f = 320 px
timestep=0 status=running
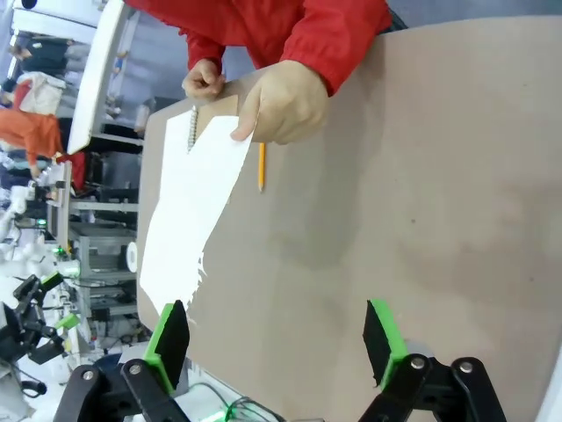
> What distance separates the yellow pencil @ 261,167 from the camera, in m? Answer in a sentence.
The depth is 0.51 m.
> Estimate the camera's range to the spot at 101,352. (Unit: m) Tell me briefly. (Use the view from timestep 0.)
2.17 m.
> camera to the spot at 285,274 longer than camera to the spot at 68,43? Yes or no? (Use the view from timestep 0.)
No.
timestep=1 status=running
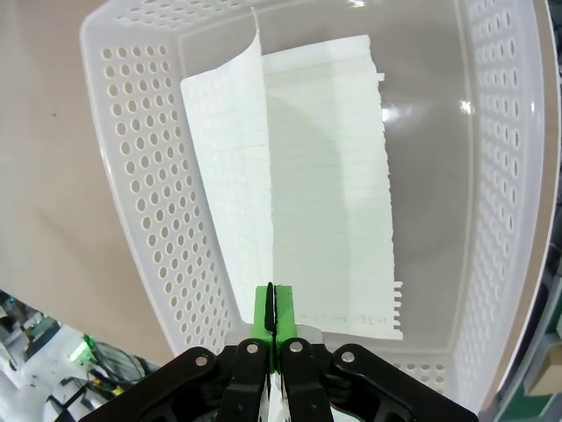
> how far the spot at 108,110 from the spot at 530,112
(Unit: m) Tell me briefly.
Just about 0.20 m.
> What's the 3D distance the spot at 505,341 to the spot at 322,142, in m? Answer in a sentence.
That's roughly 0.15 m.
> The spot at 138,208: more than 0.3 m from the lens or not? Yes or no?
No.
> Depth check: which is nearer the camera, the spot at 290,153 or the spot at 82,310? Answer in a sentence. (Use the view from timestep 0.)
The nearer one is the spot at 290,153.
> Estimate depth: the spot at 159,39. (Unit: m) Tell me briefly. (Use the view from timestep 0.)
3.00 m from the camera.
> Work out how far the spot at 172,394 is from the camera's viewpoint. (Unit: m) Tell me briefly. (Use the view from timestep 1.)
Roughly 0.08 m from the viewpoint.
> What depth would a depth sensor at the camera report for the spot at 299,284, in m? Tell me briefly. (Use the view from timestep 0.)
Roughly 0.46 m from the viewpoint.
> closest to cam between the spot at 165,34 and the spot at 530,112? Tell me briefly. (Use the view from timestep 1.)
The spot at 530,112, I think.
